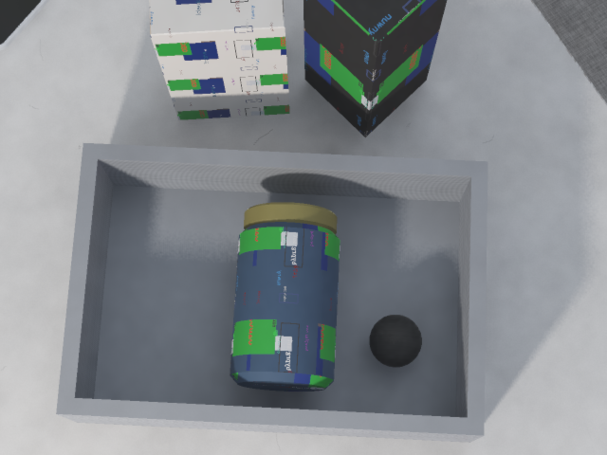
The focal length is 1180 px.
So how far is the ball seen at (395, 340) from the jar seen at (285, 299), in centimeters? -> 9.2 centimetres
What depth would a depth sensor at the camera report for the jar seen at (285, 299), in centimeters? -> 84.2 centimetres
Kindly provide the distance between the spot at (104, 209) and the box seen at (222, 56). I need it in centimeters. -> 16.4 centimetres
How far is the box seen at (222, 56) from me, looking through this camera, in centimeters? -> 83.2 centimetres
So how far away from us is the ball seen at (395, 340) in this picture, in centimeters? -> 87.1 centimetres
